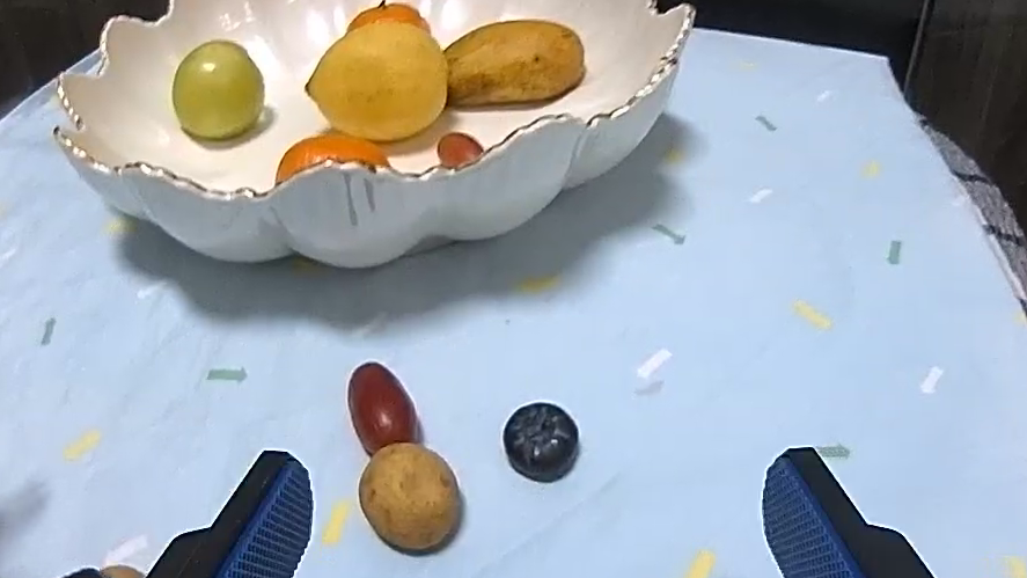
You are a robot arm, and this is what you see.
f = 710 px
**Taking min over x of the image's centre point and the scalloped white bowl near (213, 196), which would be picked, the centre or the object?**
The object

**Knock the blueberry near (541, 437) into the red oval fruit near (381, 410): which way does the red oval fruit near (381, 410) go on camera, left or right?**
Left

